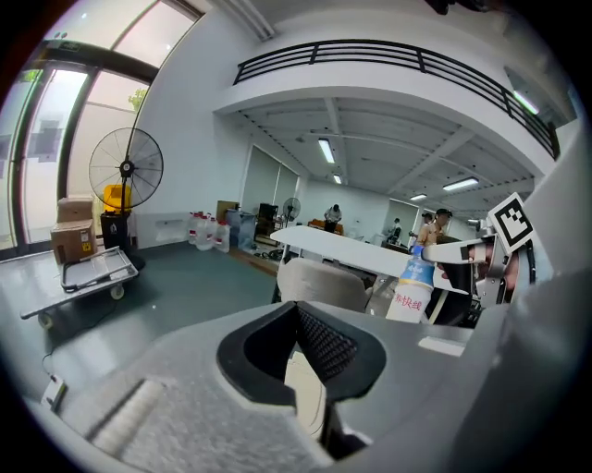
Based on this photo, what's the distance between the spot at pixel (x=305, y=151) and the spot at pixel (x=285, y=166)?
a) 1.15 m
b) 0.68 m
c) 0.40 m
a)

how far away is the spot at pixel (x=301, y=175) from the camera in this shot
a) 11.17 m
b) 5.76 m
b)

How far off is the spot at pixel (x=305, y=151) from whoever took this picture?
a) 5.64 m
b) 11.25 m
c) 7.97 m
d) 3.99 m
d)

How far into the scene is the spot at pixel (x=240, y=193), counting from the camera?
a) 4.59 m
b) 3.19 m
b)

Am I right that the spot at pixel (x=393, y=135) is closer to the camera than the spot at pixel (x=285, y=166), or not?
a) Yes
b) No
a)

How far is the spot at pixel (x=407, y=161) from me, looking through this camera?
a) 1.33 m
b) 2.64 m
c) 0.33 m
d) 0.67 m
b)

